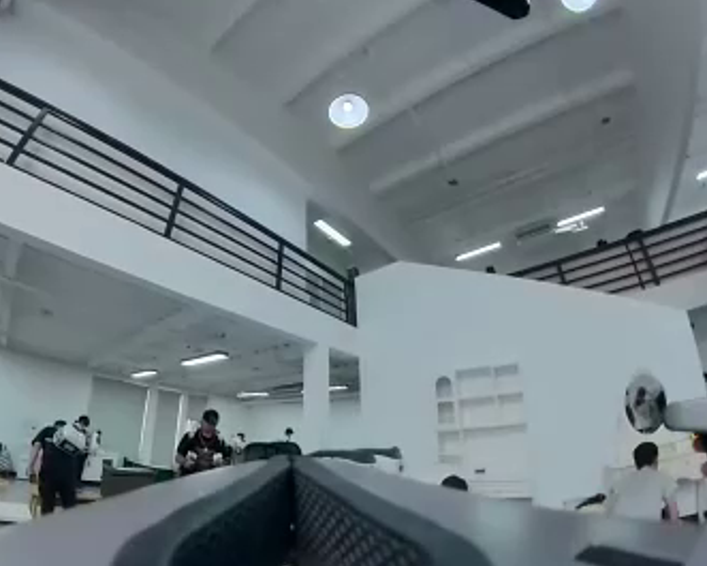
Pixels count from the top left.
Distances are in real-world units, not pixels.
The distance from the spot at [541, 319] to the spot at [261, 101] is 16.2 ft.
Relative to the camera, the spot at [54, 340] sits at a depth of 13.2 ft.
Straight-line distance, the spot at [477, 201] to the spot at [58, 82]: 26.0 ft.
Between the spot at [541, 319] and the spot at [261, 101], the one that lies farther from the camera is the spot at [261, 101].
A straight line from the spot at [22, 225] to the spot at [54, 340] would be 13.3 ft long.
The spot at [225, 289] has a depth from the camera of 9.7 ft.
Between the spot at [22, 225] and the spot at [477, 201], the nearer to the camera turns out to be the spot at [22, 225].
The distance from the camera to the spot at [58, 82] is 6.9 ft.
